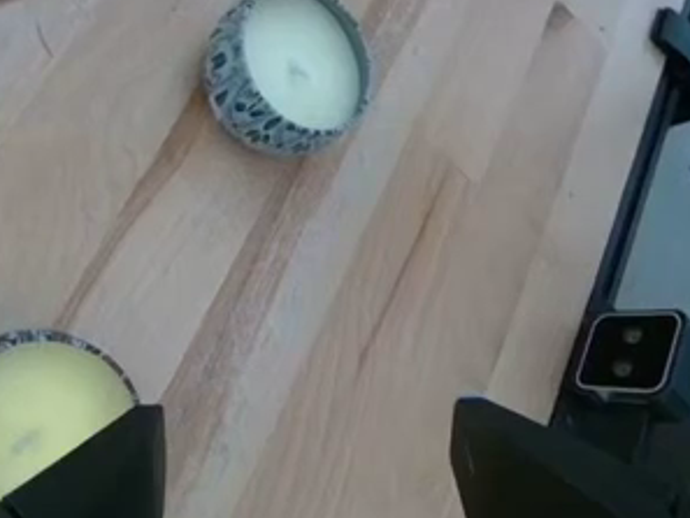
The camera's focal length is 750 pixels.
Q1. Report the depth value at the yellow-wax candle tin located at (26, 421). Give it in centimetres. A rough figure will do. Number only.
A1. 21

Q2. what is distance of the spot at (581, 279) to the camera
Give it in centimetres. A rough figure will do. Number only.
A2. 42

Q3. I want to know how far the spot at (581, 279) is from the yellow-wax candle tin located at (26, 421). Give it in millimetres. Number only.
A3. 303

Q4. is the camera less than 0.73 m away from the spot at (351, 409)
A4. yes

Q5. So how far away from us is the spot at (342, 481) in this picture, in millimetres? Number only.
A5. 306

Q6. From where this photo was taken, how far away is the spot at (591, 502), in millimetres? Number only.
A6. 75

